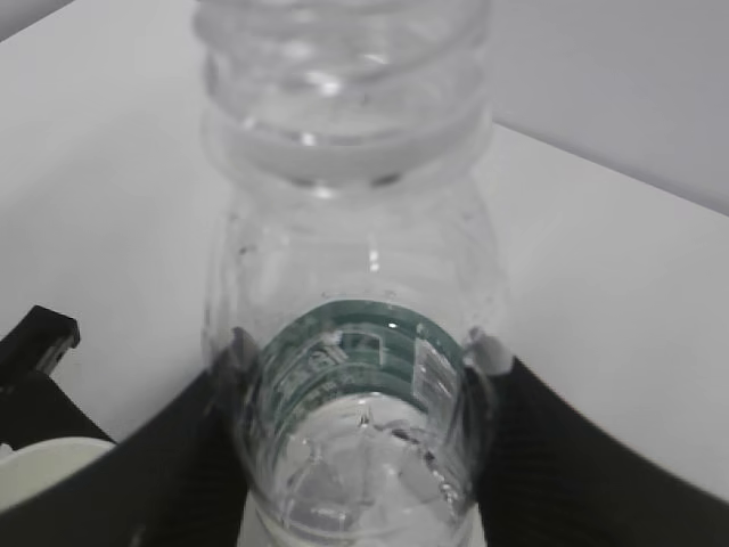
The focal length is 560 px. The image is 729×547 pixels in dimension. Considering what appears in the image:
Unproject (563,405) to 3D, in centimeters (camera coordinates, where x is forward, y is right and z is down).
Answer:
(9.0, 3.1, 2.4)

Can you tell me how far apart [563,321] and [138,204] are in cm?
34.3

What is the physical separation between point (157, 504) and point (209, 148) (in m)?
0.459

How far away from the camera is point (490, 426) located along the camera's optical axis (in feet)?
0.325

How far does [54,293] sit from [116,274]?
4.6cm

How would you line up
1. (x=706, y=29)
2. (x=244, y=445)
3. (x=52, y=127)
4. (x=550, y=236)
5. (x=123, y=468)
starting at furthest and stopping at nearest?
1. (x=52, y=127)
2. (x=550, y=236)
3. (x=706, y=29)
4. (x=244, y=445)
5. (x=123, y=468)

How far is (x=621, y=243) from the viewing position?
0.396m

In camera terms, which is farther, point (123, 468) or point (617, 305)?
point (617, 305)

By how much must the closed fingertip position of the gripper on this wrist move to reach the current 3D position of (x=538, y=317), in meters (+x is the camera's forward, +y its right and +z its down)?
(0.245, 0.113, 0.016)

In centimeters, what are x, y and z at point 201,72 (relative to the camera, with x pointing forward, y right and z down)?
(56.1, -16.5, -18.0)

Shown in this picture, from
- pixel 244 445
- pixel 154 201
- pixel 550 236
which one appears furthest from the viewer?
pixel 154 201

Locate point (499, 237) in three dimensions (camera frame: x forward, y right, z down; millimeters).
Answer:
(408, 97, -11)

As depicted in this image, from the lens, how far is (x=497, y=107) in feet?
1.587

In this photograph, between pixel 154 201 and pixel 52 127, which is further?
pixel 52 127

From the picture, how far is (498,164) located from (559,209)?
0.064 metres

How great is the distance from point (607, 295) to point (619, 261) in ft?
0.101

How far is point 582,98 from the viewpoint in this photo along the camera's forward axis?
42.7cm

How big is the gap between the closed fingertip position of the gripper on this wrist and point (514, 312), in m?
0.268

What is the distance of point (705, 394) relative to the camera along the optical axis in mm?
326

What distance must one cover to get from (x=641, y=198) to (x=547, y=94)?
108 millimetres

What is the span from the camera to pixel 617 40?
0.379 m

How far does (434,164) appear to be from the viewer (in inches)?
17.47

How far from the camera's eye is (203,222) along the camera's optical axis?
0.445 metres

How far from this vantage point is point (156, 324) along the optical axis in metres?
0.389

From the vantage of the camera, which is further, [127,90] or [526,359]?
[127,90]

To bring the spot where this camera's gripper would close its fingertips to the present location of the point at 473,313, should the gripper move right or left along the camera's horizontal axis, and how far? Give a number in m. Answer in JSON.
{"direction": "right", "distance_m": 0.072}

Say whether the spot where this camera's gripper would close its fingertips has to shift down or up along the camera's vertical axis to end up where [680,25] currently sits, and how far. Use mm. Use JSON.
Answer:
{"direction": "up", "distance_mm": 166}
